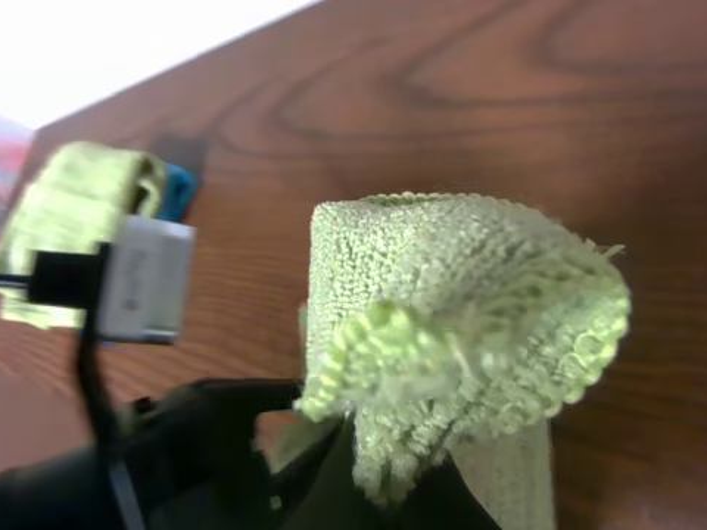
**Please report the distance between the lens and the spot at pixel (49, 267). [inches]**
About 6.3 in.

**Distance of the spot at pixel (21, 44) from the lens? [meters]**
Close to 0.574 m.

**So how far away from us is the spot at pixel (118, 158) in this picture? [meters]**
The spot at pixel (118, 158) sits about 0.383 m away.

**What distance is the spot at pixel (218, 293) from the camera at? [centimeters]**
Approximately 34.6 cm.

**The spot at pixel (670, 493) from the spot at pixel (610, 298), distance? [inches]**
Around 4.9 in.

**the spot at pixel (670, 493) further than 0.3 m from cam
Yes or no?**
no

